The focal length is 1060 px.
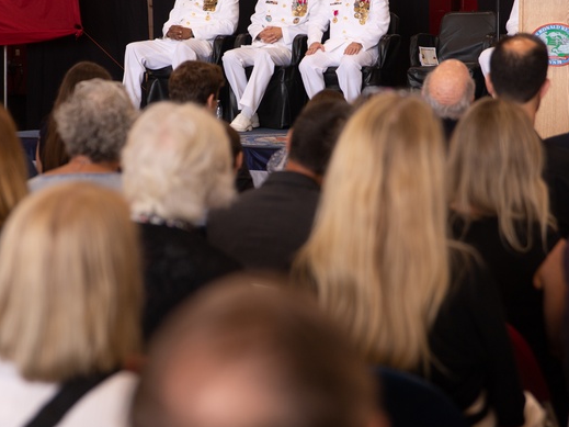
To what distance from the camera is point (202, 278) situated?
200 centimetres

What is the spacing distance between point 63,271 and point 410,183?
726 millimetres

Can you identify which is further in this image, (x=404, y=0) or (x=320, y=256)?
(x=404, y=0)

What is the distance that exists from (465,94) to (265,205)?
1756 millimetres

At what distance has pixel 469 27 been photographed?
288 inches

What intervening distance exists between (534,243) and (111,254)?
4.37 feet

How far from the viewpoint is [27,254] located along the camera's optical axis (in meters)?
1.37

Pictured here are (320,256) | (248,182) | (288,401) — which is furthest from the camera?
(248,182)

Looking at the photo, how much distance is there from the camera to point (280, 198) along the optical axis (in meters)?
2.40

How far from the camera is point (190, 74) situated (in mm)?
4487

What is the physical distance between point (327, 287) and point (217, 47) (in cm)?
621

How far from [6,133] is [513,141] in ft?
3.73

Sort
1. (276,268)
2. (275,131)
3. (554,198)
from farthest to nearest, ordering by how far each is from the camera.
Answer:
(275,131) > (554,198) > (276,268)

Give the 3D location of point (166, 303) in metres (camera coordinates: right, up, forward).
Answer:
(-0.22, -0.17, 1.99)

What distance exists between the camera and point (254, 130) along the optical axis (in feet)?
24.6

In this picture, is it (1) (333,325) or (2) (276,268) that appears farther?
(2) (276,268)

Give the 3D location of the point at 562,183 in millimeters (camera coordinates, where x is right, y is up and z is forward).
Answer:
(763, 82, 2921)

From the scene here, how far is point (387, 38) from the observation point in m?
7.46

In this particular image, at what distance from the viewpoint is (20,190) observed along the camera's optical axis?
7.27 feet

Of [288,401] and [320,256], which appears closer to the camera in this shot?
[288,401]

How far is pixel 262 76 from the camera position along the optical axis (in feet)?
24.3

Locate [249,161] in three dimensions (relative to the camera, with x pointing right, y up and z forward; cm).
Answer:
(-20, 29, 603)

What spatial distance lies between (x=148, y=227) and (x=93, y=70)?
2634 millimetres
